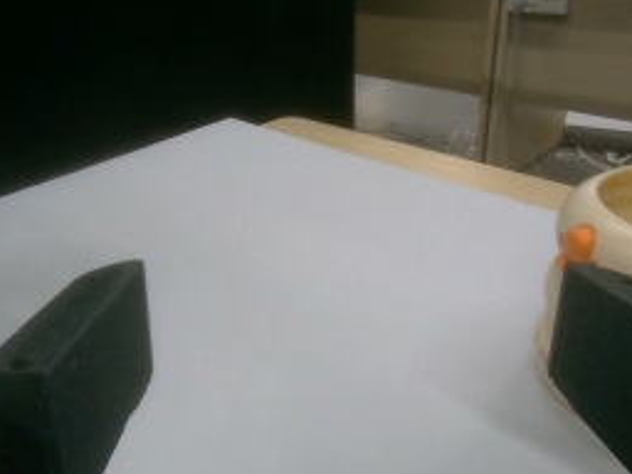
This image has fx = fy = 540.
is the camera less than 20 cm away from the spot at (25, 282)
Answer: No
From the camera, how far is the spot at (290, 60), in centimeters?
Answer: Close to 142.3 cm.
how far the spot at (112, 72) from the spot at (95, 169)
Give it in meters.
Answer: Around 0.517 m.
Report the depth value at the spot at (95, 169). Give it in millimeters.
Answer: Maybe 559 mm.
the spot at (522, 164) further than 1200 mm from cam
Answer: Yes
